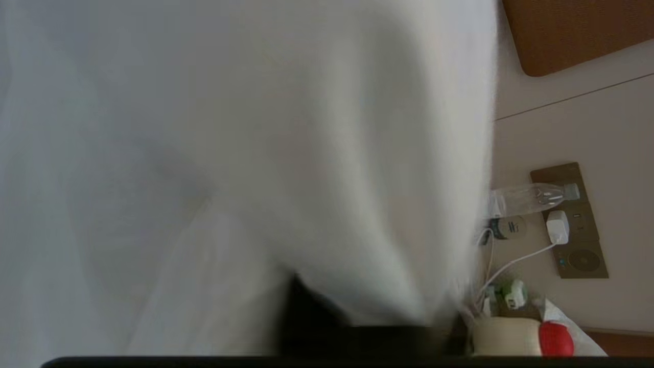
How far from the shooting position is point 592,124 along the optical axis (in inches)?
27.01

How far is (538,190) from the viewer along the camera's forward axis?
756 millimetres

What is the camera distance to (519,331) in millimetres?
680

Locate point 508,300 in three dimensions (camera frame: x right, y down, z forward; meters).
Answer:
(0.445, 0.281, 0.802)

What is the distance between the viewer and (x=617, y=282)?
0.725 meters

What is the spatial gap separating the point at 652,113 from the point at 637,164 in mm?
102

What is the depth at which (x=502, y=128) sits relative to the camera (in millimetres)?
785

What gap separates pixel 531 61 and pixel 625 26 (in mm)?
153

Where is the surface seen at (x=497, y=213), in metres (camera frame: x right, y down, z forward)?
(0.419, 0.066, 0.806)

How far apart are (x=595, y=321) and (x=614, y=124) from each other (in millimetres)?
459

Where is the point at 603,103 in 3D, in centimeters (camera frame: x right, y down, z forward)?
(57.0, -17.3, 66.8)

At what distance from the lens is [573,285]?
0.775m

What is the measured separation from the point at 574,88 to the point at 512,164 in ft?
0.659

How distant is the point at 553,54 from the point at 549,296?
57.3cm

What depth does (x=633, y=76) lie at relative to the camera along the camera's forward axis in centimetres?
63.3

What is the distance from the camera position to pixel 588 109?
684mm

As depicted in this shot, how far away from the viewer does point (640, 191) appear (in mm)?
670

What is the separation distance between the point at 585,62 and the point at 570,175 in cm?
23.8
